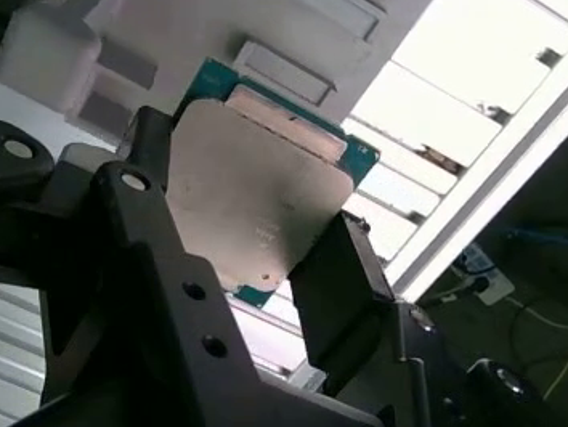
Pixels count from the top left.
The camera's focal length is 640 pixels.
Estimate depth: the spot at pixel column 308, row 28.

about 34.5 centimeters

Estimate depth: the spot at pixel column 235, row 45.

about 34.9 centimeters

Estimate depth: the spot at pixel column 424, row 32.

about 35.9 centimeters

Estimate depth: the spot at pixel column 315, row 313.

about 14.7 centimeters

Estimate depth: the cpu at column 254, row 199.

about 15.0 centimeters

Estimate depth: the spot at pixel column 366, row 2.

about 33.1 centimeters

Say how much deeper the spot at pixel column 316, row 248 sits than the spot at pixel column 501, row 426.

about 4.5 centimeters

